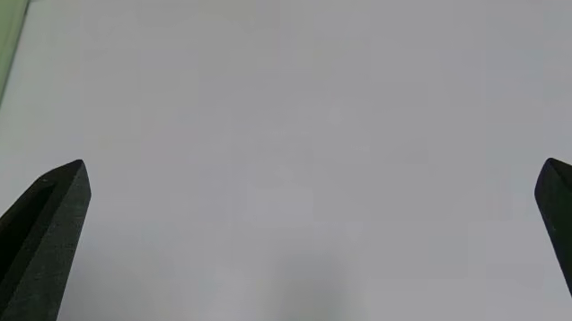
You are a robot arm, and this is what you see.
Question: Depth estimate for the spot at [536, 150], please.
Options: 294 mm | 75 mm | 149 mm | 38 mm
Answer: 294 mm

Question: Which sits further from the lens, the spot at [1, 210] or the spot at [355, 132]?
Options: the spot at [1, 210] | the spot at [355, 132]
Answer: the spot at [355, 132]

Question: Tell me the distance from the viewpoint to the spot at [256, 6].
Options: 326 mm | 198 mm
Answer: 326 mm

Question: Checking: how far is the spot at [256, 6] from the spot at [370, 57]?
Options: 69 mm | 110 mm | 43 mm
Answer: 69 mm

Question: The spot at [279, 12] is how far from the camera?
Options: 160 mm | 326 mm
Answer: 326 mm

